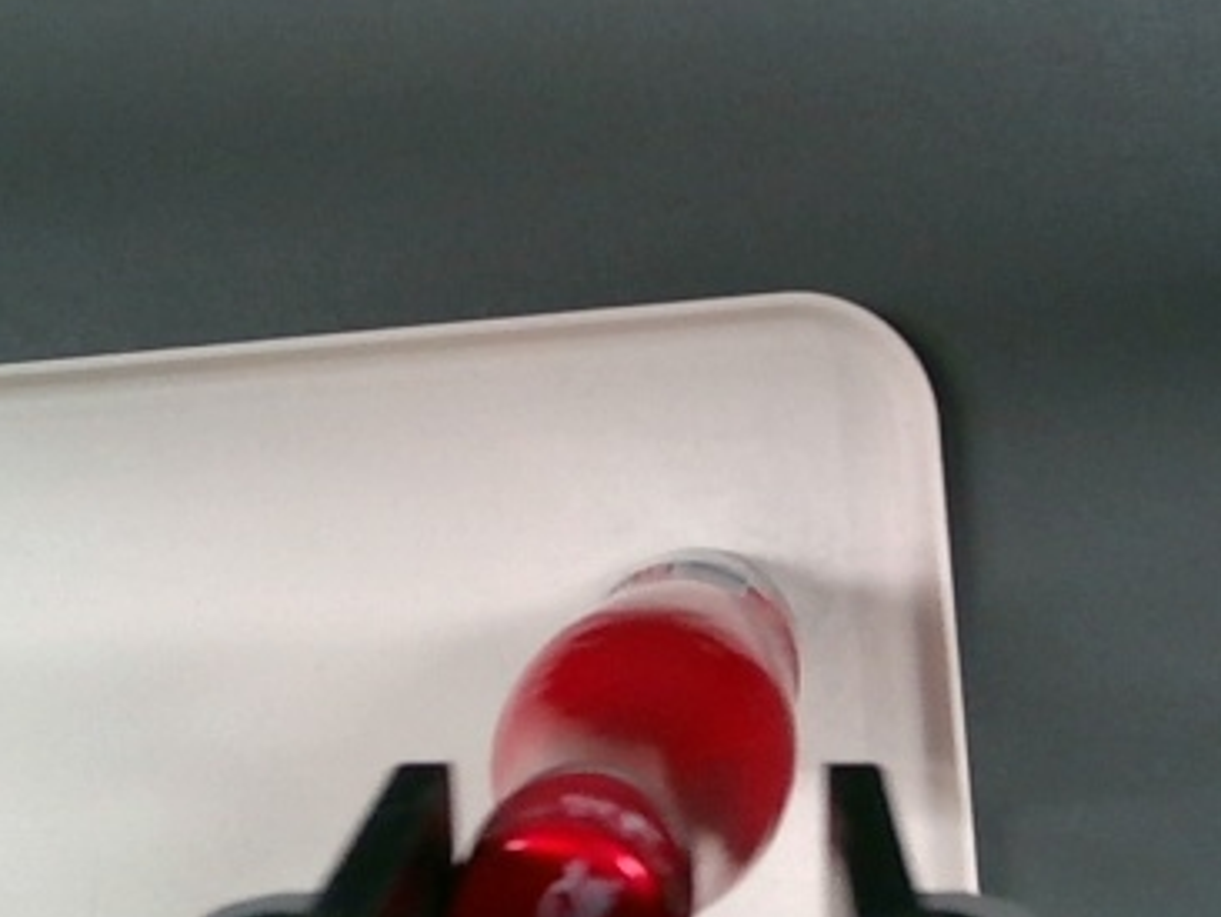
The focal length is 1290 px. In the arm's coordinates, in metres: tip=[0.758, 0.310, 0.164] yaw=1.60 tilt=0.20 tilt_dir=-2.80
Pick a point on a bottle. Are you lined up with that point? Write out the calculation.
Bottle: pixel (645, 738)
Spot straight below the gripper: (622, 829)
Error right in the picture ~ 0.000 m
Error up in the picture ~ 0.005 m
Picture right, in the arm's axes = (cos(yaw), sin(yaw)) = (cos(1.60), sin(1.60)) = (-0.029, 1.000)
Picture up, in the arm's axes = (-sin(yaw), cos(yaw)) = (-1.000, -0.029)
Move = error right * picture right + error up * picture up = 0.000 * (-0.029, 1.000) + 0.005 * (-1.000, -0.029) = (-0.005, 0.000) m
Goal = tip + move = (0.758, 0.310) + (-0.005, 0.000) = (0.753, 0.310) m
Distance to move = sqrt((-0.005)**2 + 0.000**2) = 0.005 m
Lined up (within 0.02 m)? 0.005 < 0.02, so yes
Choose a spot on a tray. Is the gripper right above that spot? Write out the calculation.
Tray: pixel (25, 655)
Spot straight below the gripper: (622, 829)
Error right in the picture ~ -0.183 m
Error up in the picture ~ -0.004 m
Picture right, in the arm's axes = (cos(yaw), sin(yaw)) = (cos(1.60), sin(1.60)) = (-0.029, 1.000)
Picture up, in the arm's axes = (-sin(yaw), cos(yaw)) = (-1.000, -0.029)
Move = error right * picture right + error up * picture up = -0.183 * (-0.029, 1.000) + (-0.004) * (-1.000, -0.029) = (0.009, -0.183) m
Goal = tip + move = (0.758, 0.310) + (0.009, -0.183) = (0.767, 0.127) m
Distance to move = sqrt(0.009**2 + (-0.183)**2) = 0.183 m
Lined up (within 0.02 m)? 0.183 >= 0.02, so no
